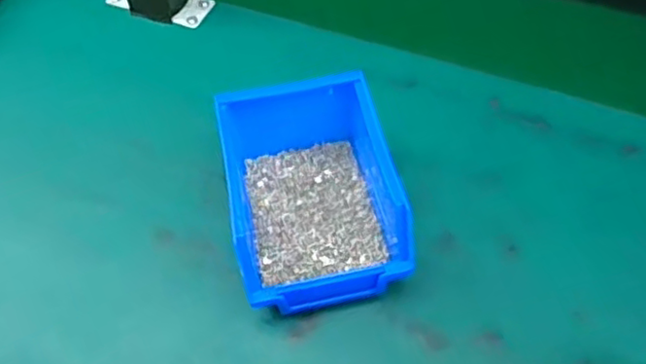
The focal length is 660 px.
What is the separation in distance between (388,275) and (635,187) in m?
0.211

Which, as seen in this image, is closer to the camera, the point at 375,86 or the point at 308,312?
the point at 308,312

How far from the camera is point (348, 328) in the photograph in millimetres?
443

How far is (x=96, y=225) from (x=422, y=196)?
244 millimetres

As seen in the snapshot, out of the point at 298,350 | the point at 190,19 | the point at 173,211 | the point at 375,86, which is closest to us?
the point at 298,350

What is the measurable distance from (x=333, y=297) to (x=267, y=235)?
64 millimetres

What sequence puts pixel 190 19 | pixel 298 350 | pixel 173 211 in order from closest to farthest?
pixel 298 350, pixel 173 211, pixel 190 19

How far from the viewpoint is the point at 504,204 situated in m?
0.488

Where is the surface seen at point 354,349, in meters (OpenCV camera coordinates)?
(0.020, 0.107, 0.435)

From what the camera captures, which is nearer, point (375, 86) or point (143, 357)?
point (143, 357)

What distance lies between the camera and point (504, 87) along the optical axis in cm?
54.6

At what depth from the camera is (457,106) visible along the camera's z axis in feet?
1.730

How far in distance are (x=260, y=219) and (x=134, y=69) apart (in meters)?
0.214

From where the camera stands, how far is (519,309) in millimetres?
449

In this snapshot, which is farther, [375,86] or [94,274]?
[375,86]

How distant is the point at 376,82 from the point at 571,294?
8.69 inches

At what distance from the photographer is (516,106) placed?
1.730 ft

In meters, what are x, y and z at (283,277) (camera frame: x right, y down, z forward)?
(-0.026, 0.060, 0.432)

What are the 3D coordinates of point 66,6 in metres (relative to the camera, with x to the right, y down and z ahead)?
(-0.242, -0.167, 0.608)

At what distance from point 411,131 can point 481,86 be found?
7.9 centimetres

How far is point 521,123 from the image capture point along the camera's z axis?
0.518 m

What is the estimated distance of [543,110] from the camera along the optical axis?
20.65 inches

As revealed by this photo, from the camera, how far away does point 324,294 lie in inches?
16.72
